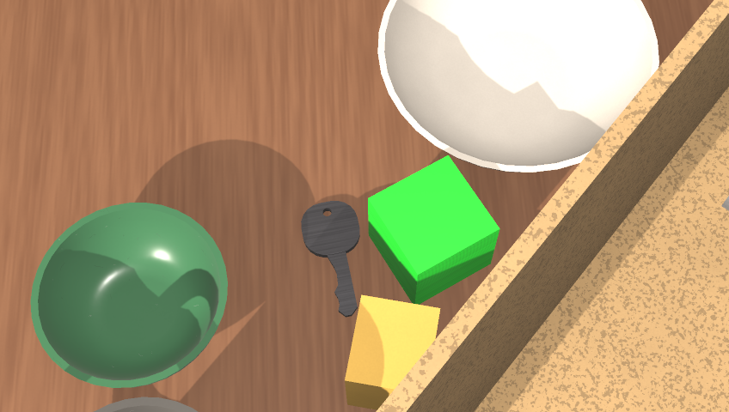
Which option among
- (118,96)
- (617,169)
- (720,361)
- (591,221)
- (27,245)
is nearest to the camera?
(617,169)

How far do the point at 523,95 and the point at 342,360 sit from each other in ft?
0.502

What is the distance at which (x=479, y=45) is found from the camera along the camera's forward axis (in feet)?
1.680

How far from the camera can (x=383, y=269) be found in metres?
0.469

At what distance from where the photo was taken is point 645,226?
1.551 ft

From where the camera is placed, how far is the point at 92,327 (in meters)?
0.454

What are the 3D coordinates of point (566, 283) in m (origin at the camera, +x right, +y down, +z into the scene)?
(0.081, 0.031, 0.428)

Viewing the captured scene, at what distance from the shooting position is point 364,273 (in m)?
0.468

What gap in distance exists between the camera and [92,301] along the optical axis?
1.506 feet

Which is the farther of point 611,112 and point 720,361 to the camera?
point 611,112

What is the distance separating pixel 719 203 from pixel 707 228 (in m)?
0.014

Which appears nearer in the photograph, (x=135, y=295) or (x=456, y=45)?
(x=135, y=295)

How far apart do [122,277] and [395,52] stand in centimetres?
16.1

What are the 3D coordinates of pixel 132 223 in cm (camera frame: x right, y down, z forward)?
(-10.0, 0.8, 45.8)

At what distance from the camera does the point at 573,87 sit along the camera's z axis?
501 millimetres

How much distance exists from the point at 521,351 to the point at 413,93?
0.421 ft

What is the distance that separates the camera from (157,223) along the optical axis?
0.457m
